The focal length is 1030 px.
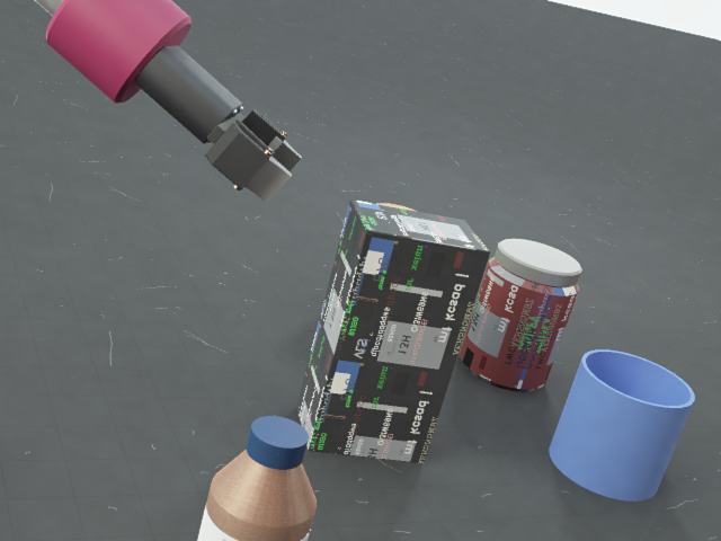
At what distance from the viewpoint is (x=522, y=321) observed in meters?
0.912

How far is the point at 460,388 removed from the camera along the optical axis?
3.020 feet

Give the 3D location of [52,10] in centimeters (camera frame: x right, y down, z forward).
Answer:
(-19.2, -16.2, 64.3)

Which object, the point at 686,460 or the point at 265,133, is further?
the point at 686,460

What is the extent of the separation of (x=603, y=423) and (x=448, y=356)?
141 mm

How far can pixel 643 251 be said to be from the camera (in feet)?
4.879

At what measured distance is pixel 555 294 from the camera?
904 millimetres

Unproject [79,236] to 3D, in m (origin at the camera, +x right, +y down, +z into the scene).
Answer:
(-0.278, -0.034, 1.024)

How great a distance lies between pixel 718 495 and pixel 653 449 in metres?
0.106

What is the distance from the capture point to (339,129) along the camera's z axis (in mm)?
1719

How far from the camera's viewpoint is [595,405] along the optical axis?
79.6 centimetres

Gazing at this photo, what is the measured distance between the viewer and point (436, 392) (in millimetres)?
759

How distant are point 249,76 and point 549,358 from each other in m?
1.151

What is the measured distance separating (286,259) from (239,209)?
144 mm

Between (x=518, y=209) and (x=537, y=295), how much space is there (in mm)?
646

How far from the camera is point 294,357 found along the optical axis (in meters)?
0.894

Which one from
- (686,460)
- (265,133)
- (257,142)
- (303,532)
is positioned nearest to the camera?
(303,532)

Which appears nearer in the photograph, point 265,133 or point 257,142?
point 257,142

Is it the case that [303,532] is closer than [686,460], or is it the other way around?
[303,532]

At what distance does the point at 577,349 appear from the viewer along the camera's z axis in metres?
1.075

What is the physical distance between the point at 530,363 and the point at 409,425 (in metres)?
0.201

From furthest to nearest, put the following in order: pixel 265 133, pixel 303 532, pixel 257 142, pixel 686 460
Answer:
pixel 686 460 → pixel 265 133 → pixel 257 142 → pixel 303 532

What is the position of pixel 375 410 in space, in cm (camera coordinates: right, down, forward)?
(1.1, 10.3, 75.6)
